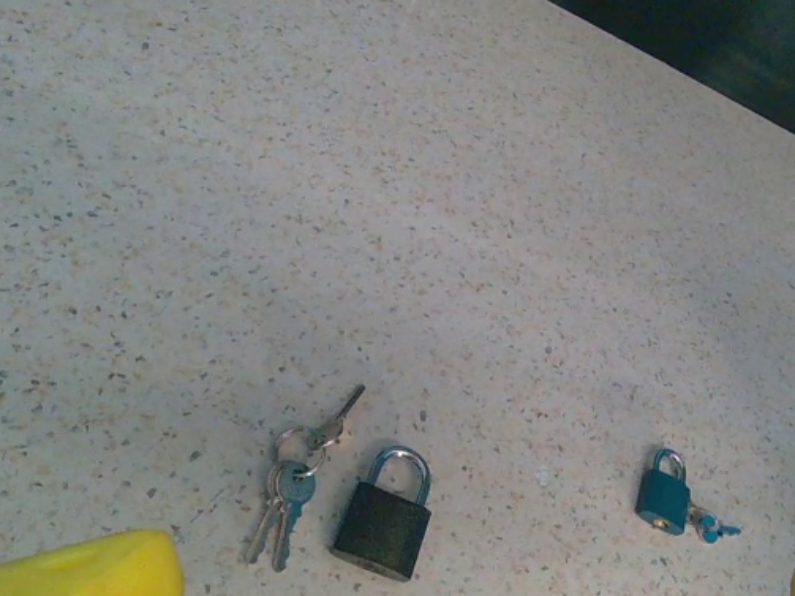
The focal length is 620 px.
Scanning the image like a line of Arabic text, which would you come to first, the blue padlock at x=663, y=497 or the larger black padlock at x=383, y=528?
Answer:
The blue padlock
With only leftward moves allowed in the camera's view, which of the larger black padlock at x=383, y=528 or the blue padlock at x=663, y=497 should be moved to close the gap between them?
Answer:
The blue padlock
